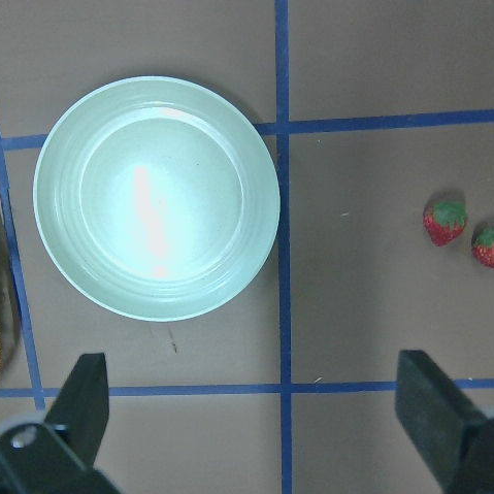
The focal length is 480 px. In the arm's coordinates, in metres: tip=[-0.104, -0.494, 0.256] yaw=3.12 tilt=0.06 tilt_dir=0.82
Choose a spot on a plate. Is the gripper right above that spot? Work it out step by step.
Plate: at (157, 188)
Going straight down, the gripper lands at: (248, 220)
Offset right in the image ≈ -0.075 m
Offset up in the image ≈ 0.026 m
Image right, in the arm's axes = (cos(yaw), sin(yaw)) = (cos(3.12), sin(3.12)) = (-1.000, 0.022)
Image up, in the arm's axes = (-sin(yaw), cos(yaw)) = (-0.022, -1.000)
Move = offset right × image right + offset up × image up = -0.075 × (-1.000, 0.022) + 0.026 × (-0.022, -1.000) = (0.074, -0.028) m
Goal = tip + move = (-0.104, -0.494) + (0.074, -0.028) = (-0.030, -0.522) m
Length of the move = √(0.074² + (-0.028)²) = 0.079 m
Lined up (within 0.02 m)? 0.079 ≥ 0.02, so no
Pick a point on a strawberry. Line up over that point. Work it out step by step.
Strawberry: at (446, 219)
Going straight down, the gripper lands at: (248, 220)
Offset right in the image ≈ 0.152 m
Offset up in the image ≈ 0.001 m
Image right, in the arm's axes = (cos(yaw), sin(yaw)) = (cos(3.12), sin(3.12)) = (-1.000, 0.022)
Image up, in the arm's axes = (-sin(yaw), cos(yaw)) = (-0.022, -1.000)
Move = offset right × image right + offset up × image up = 0.152 × (-1.000, 0.022) + 0.001 × (-0.022, -1.000) = (-0.152, 0.002) m
Goal = tip + move = (-0.104, -0.494) + (-0.152, 0.002) = (-0.256, -0.492) m
Length of the move = √((-0.152)² + 0.002²) = 0.152 m
Lined up to begin with (within 0.02 m)? 0.152 ≥ 0.02, so no
